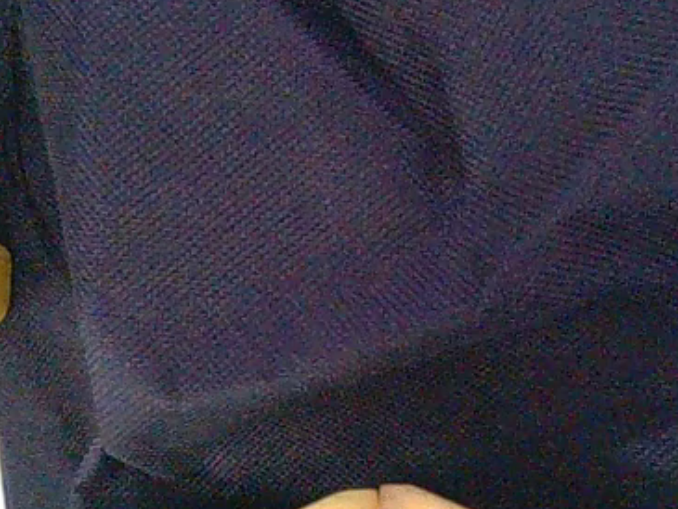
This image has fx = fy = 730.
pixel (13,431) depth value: 6.4 inches
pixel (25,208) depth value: 6.2 inches
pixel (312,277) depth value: 4.5 inches
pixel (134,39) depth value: 4.6 inches
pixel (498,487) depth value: 4.4 inches
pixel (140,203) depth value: 4.5 inches
